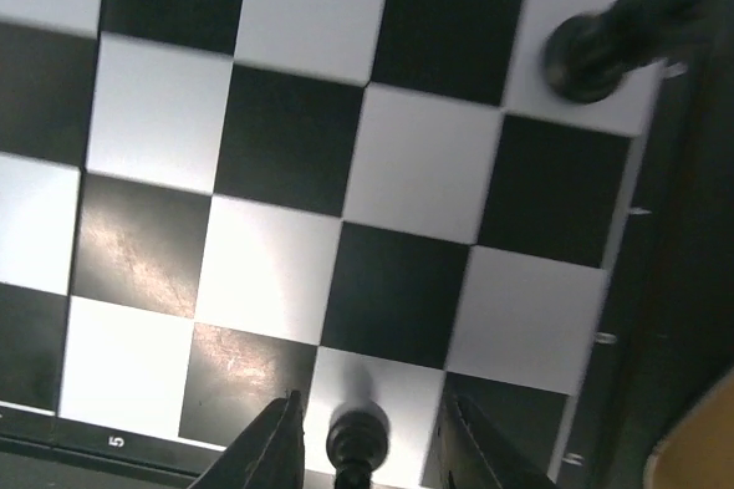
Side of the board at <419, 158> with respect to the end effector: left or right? right
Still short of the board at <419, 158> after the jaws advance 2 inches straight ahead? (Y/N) N.
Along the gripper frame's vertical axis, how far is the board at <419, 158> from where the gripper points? Up 1.7 inches.
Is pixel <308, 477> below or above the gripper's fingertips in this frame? Below.
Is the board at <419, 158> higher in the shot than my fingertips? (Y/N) Y.
